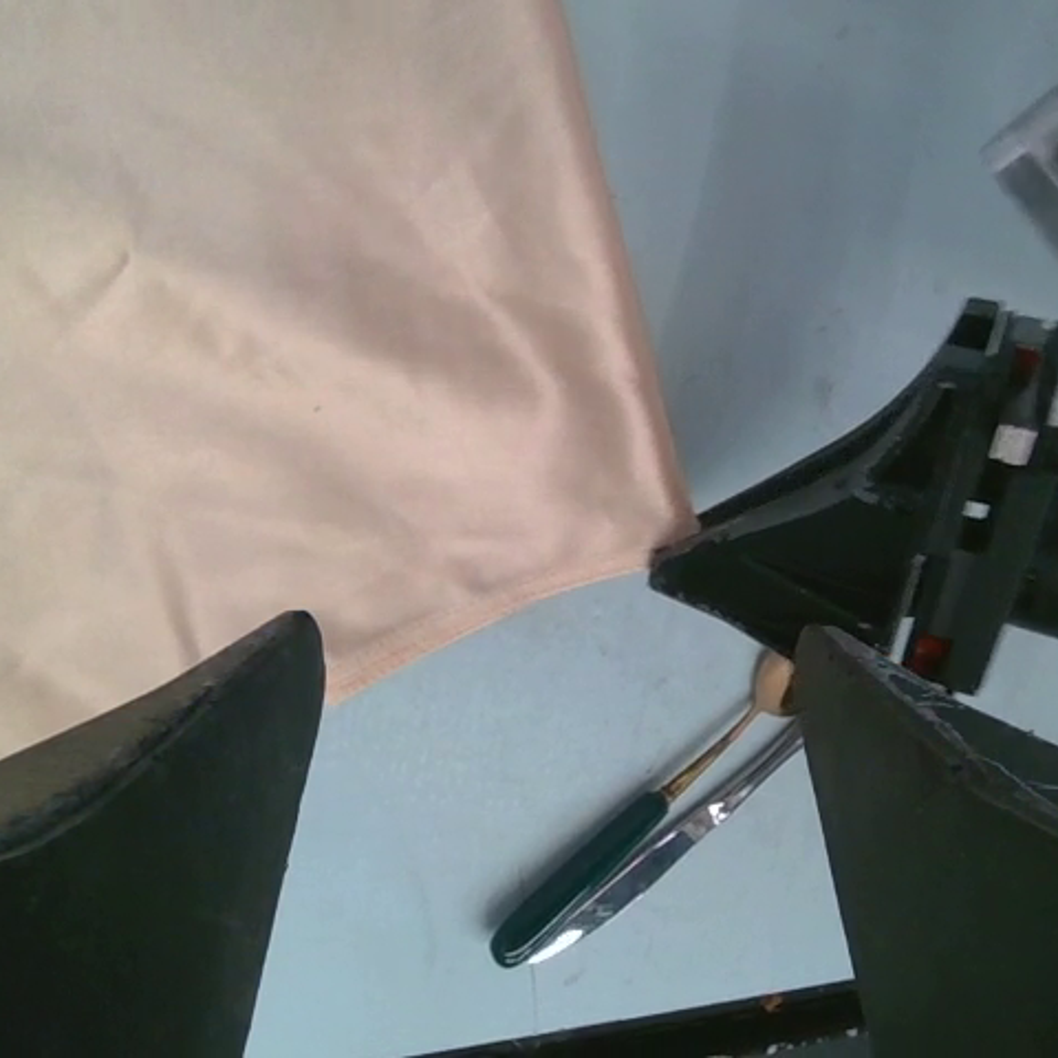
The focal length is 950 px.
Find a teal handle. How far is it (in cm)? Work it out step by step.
Position in the image: (613, 843)
Edges: (497, 959), (658, 793)
Span in the image = √((658 − 497)² + (959 − 793)²) = 231 px
Actual span ≈ 8.4 cm
Depth = focal length × actual span ÷ span in the image = 950 × 8.4 ÷ 231 = 34.5 cm
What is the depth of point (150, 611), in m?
0.263
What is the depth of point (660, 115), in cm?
30.3
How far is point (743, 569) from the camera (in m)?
0.283
